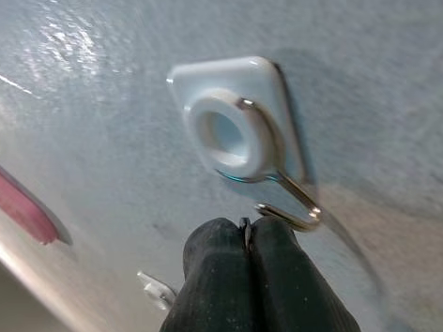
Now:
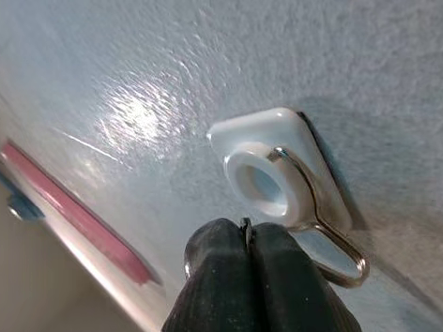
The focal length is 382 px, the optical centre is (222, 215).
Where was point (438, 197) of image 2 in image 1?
[387, 154]
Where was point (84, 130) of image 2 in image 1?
[0, 59]
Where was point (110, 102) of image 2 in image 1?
[43, 28]
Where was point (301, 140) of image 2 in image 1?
[272, 91]
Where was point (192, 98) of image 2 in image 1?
[154, 36]
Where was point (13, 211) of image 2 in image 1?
out of view
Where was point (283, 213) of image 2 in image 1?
[242, 163]
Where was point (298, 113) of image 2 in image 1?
[274, 63]
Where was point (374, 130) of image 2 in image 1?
[343, 88]
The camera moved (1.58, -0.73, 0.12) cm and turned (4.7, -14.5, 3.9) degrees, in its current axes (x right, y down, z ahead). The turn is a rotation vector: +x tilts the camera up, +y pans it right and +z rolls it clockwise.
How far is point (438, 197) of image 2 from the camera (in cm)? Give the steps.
Same point in image 1: (387, 154)
Lens distortion: small
Corrected for the turn = (387, 154) rotated by (-4.7, 14.5, -3.9) degrees = (511, 163)
Parallax in x = 511 - 438 = 73 px
Pixels from centre = 511 - 222 = 289 px
Depth = (focal length * move right - pixels from centre * move ahead) / parallax = (382 * 1.58 - 289 * 0.12) / 73 = (603.56 - 34.68) / 73 = 568.88 / 73 = 7.8 cm
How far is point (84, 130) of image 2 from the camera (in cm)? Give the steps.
Same point in image 1: (0, 59)
Lens distortion: small
Corrected for the turn = (0, 59) rotated by (-4.7, 14.5, -3.9) degrees = (111, 119)
Parallax in x = 111 - 84 = 27 px
Pixels from centre = 111 - 222 = -111 px
Depth = (focal length * move right - pixels from centre * move ahead) / parallax = (382 * 1.58 - (-111) * 0.12) / 27 = (603.56 - (-13.32)) / 27 = 616.88 / 27 = 22.8 cm
